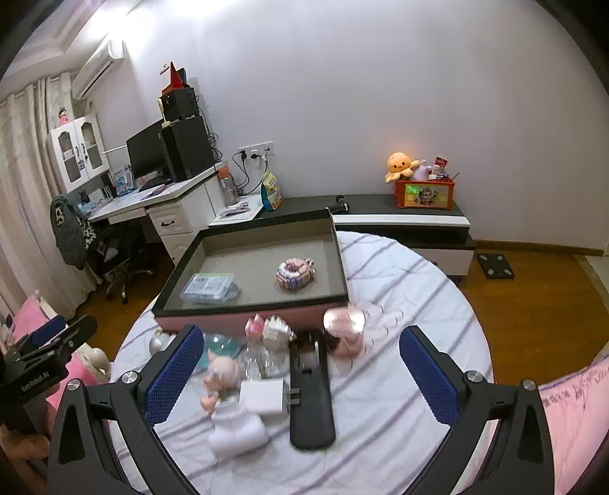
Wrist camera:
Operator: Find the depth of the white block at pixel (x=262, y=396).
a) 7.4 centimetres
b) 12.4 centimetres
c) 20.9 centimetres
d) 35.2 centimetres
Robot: c)
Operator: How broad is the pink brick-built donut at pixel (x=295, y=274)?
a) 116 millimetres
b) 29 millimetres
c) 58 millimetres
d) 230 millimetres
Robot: c)
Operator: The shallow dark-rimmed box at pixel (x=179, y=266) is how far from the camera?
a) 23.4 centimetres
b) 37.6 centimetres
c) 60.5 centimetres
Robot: b)
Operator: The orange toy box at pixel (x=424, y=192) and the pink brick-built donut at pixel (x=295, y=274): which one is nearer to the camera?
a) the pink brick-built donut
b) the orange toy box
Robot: a)
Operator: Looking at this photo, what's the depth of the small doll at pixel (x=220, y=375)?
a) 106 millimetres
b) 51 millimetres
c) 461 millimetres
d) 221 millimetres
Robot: d)
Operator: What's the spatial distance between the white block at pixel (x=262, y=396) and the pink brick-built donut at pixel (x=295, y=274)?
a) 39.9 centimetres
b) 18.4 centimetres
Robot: b)
